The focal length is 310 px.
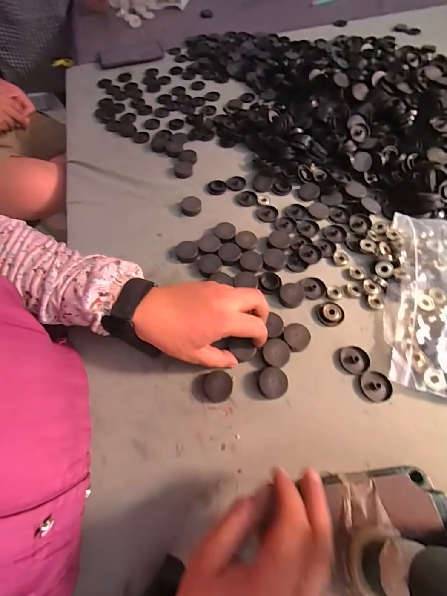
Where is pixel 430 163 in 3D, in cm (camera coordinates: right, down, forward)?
(31.7, -20.9, 46.9)

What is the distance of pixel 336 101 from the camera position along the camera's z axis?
542 mm

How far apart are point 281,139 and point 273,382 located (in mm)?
415

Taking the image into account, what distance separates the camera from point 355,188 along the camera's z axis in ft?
1.63

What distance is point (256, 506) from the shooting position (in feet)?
0.84

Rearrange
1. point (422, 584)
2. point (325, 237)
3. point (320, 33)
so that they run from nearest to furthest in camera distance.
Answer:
point (422, 584), point (325, 237), point (320, 33)

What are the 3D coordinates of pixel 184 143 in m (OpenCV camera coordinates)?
(-0.077, -0.302, 0.563)

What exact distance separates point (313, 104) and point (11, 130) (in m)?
0.70

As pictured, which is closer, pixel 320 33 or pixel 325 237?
pixel 325 237

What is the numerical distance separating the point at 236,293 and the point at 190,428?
0.15m

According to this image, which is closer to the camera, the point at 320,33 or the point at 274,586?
the point at 274,586

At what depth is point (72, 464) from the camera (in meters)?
0.26

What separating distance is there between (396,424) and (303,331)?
0.13 meters

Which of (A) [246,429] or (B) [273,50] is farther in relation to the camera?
(B) [273,50]

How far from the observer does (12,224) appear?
33.0 centimetres

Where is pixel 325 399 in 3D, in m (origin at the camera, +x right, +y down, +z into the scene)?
(0.113, 0.112, 0.373)

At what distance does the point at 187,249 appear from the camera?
0.45 meters

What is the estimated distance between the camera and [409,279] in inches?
16.59

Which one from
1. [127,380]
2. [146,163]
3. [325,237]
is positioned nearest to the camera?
[127,380]

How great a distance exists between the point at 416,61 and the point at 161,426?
770 mm

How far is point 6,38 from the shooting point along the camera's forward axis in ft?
2.73

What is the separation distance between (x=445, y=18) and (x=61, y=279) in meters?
1.19

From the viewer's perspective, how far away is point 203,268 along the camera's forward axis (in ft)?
1.45
